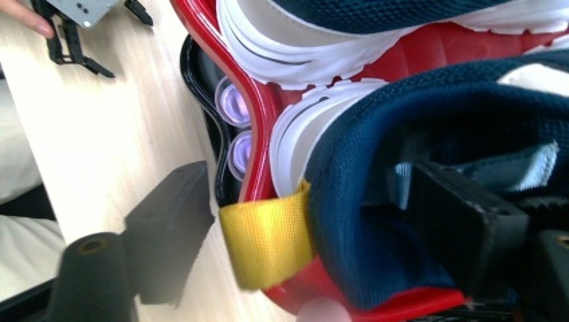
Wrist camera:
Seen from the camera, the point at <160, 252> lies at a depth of seven centimetres.
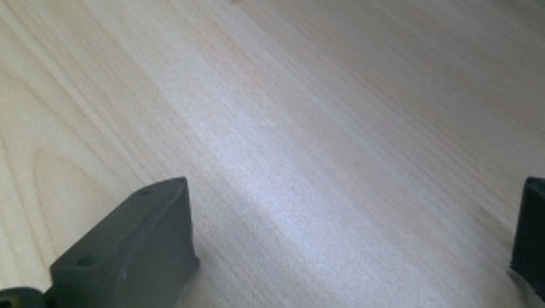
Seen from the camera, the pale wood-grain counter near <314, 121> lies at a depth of twelve centimetres.
